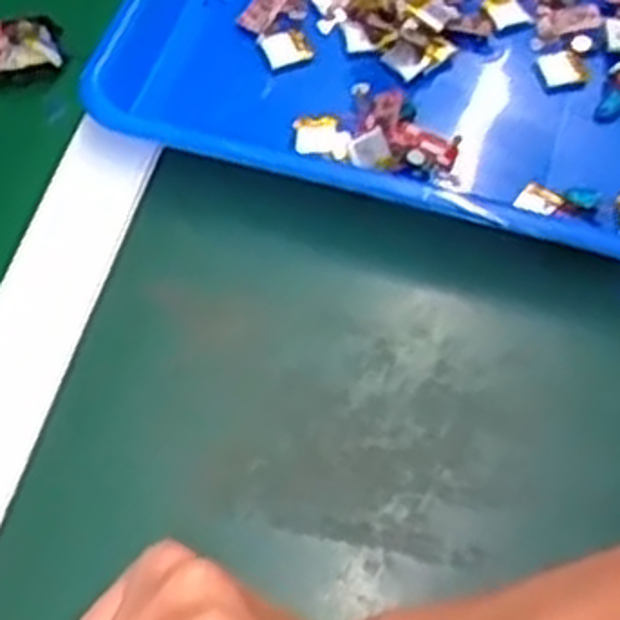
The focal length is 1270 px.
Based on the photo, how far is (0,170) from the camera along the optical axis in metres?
0.579

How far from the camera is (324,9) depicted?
619 millimetres

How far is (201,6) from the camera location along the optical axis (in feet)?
2.040

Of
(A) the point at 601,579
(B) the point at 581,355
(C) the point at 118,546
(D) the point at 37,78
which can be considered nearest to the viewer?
(A) the point at 601,579

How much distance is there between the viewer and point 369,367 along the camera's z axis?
1.697 ft

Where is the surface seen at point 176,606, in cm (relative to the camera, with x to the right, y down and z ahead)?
(-3.6, 8.0, 34.2)

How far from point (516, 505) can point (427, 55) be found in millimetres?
227

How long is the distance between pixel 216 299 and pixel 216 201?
0.045 m

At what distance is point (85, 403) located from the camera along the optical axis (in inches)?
19.40

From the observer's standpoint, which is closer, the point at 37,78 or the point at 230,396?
the point at 230,396

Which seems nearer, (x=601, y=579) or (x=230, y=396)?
(x=601, y=579)

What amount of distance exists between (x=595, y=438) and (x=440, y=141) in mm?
154

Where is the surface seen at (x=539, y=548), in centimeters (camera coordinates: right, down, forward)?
(8.4, 8.8, 47.1)

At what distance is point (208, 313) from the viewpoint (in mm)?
521

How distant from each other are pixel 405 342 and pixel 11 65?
23.5 cm

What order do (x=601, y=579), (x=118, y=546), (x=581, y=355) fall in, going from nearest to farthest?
(x=601, y=579) < (x=118, y=546) < (x=581, y=355)

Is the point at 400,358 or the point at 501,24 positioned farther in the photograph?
the point at 501,24

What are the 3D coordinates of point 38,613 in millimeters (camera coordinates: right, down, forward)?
(-98, 110, 454)

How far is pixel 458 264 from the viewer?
1.782 ft

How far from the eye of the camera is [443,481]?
48.4cm

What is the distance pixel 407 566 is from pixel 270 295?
0.429 ft

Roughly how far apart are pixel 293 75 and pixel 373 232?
0.102 metres

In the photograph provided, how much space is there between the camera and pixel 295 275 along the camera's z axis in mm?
536
